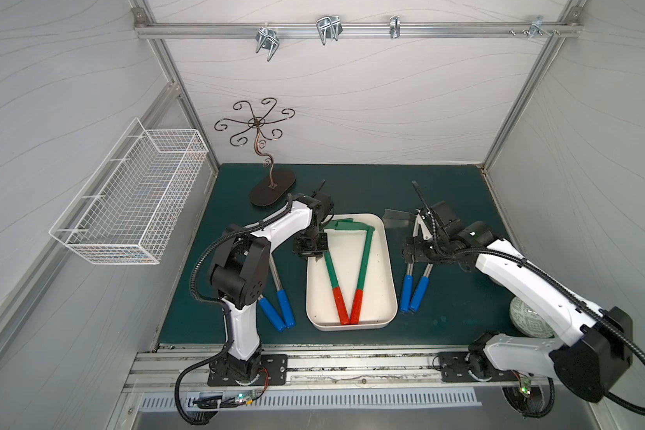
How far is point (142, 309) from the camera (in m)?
0.798
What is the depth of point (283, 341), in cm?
81.5
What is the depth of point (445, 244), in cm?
60.2
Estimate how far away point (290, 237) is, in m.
0.625
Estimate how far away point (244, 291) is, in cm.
50.2
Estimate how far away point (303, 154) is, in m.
1.239
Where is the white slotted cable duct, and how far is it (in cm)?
(158, 402), 71.0 cm
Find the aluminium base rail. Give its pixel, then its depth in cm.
(150, 371), 76.6 cm
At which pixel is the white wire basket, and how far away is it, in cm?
(131, 207), 70.5 cm
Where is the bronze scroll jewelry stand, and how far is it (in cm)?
(256, 126), 92.8 cm
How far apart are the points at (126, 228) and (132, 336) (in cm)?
32.3
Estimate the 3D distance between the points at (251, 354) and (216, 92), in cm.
82.9
